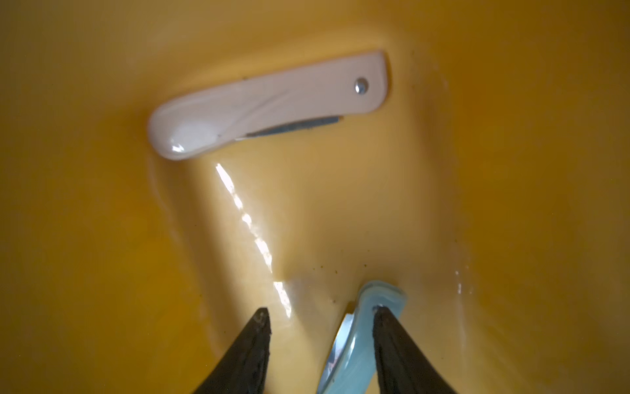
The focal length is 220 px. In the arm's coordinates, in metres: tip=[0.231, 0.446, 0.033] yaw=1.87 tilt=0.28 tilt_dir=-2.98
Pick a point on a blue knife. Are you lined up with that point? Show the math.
Blue knife: pixel (362, 341)
Spot straight below the gripper: (315, 289)
Gap right in the image ≈ 0.024 m
Gap up in the image ≈ -0.022 m
Image right, in the arm's axes = (cos(yaw), sin(yaw)) = (cos(1.87), sin(1.87)) = (-0.295, 0.956)
Image up, in the arm's axes = (-sin(yaw), cos(yaw)) = (-0.956, -0.295)
Move = gap right × image right + gap up × image up = 0.024 × (-0.295, 0.956) + (-0.022) × (-0.956, -0.295) = (0.014, 0.029) m
Target = tip + move = (0.231, 0.446) + (0.014, 0.029) = (0.245, 0.475) m
Length of the move = √(0.014² + 0.029²) = 0.032 m
Lined up (within 0.02 m)? 0.032 ≥ 0.02, so no
